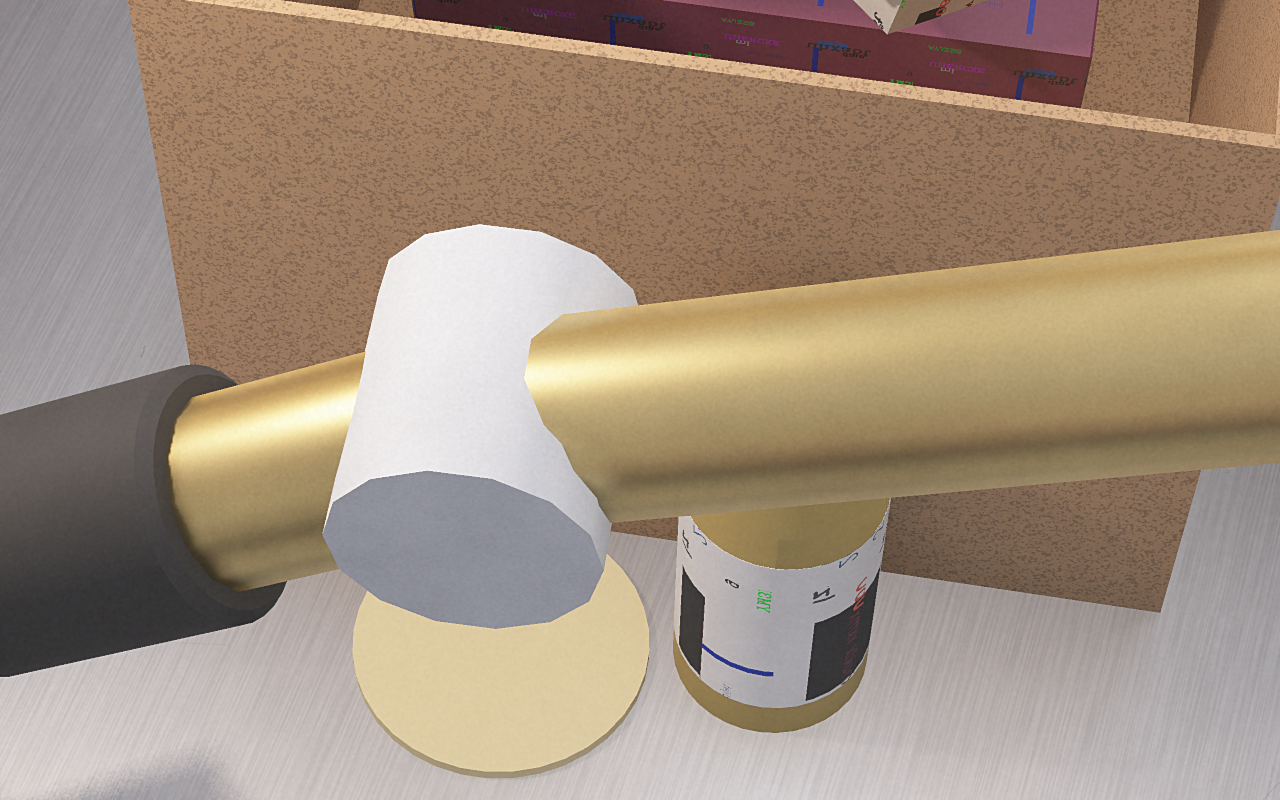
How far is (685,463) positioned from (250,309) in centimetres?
29.8

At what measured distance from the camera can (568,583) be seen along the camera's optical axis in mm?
669

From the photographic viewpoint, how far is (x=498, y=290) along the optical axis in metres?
0.668

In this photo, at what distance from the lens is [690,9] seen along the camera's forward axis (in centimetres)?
102.6

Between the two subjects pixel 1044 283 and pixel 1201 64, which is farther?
pixel 1201 64

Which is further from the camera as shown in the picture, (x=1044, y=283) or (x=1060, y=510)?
(x=1060, y=510)

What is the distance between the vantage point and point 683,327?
64.9cm

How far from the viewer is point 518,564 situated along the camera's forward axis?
666mm

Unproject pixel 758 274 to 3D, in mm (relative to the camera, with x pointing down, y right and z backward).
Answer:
(-34, 33, -860)

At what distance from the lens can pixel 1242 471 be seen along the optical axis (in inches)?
39.13

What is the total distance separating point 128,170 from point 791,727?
1.004 ft

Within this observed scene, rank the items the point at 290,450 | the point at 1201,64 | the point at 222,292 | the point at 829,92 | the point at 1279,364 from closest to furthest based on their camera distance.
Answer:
1. the point at 1279,364
2. the point at 290,450
3. the point at 829,92
4. the point at 222,292
5. the point at 1201,64

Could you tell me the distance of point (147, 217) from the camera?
1.047 metres

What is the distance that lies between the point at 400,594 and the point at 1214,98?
1.328 ft

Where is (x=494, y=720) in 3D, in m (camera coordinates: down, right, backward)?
(0.095, -0.043, -0.932)

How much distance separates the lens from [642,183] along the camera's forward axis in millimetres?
837

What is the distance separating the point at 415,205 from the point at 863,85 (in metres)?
0.138
